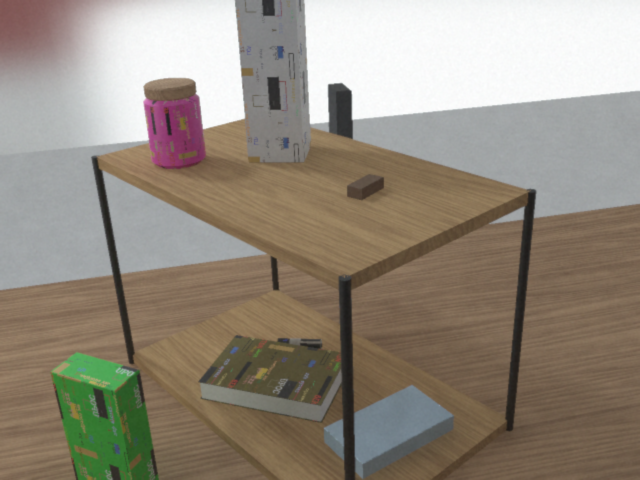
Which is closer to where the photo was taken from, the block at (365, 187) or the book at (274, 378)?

the block

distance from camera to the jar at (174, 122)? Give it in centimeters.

84 cm

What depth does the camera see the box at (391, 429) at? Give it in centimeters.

85 cm

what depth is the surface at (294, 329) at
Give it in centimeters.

111 cm

